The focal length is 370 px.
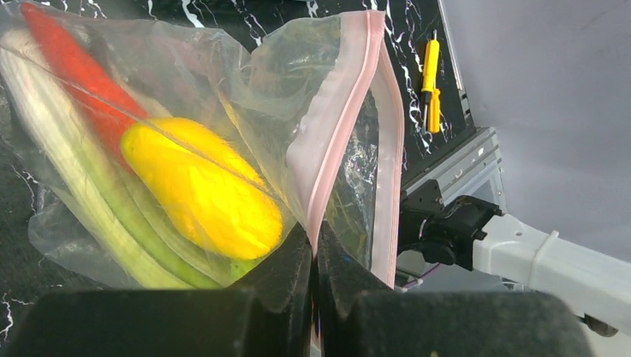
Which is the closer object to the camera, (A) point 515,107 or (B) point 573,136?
(B) point 573,136

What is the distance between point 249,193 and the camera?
0.801 feet

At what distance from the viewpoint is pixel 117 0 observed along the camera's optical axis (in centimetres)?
34.0

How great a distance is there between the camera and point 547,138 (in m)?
0.623

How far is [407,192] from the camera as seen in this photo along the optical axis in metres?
0.579

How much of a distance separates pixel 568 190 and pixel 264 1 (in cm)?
59.2

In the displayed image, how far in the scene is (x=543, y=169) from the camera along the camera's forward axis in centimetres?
65.8

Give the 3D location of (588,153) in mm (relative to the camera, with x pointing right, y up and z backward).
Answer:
(439, 40, -584)

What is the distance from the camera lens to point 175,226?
0.250 m

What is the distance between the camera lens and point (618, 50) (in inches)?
19.34

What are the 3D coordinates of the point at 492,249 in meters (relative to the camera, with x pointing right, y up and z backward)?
(0.202, -0.081, -0.416)

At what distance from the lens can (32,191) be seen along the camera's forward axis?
1.025ft

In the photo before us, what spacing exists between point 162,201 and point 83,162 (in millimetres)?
69

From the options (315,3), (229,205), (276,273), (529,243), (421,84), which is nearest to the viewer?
(276,273)

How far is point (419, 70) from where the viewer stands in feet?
1.897

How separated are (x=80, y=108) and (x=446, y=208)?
1.362ft

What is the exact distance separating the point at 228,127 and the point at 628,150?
592 millimetres

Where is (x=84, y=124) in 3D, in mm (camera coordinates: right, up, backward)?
(-166, 39, -266)

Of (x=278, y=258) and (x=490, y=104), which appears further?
(x=490, y=104)

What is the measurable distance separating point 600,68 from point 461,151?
0.749 feet

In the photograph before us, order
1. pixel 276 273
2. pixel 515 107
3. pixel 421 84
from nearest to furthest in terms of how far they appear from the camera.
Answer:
pixel 276 273, pixel 421 84, pixel 515 107

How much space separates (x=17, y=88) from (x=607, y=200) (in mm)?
775

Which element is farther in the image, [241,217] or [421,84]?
[421,84]
